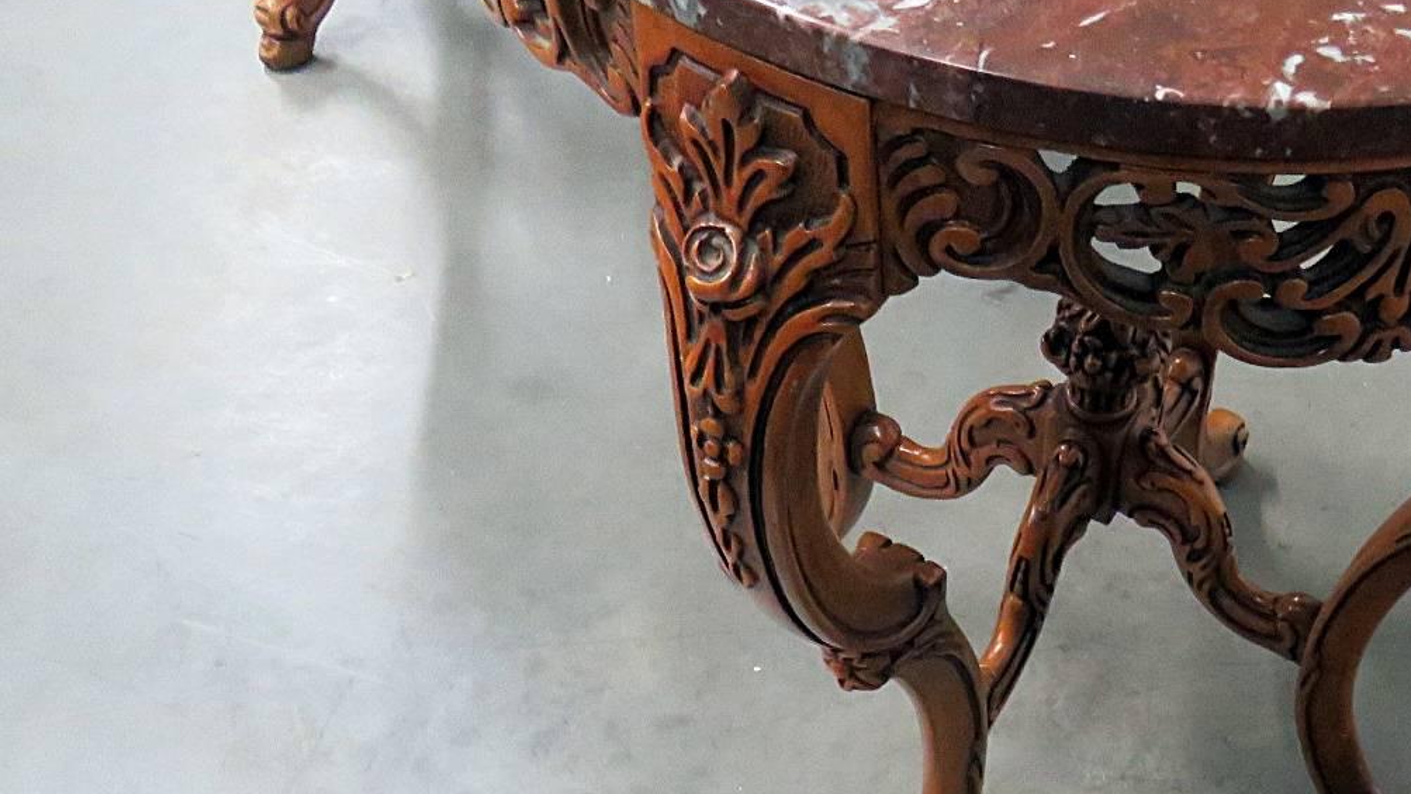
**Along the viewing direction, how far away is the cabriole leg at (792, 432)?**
1.38 metres

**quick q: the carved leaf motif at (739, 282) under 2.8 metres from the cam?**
yes

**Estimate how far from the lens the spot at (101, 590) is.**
1.94 metres

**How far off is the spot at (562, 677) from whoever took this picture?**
1.91 metres

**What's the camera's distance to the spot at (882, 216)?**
1.29 metres

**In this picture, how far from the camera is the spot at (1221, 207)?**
1.28 metres

